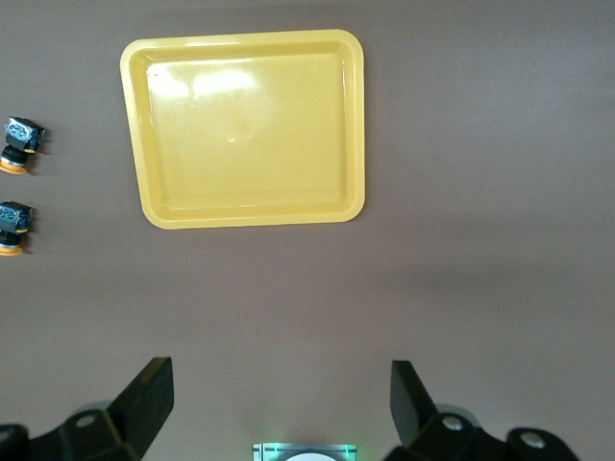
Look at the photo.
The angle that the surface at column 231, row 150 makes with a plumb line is 89 deg.
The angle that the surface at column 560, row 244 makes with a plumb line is 90 deg.
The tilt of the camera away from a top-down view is 14 deg.
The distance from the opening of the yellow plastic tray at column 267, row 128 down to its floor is 2.6 cm.
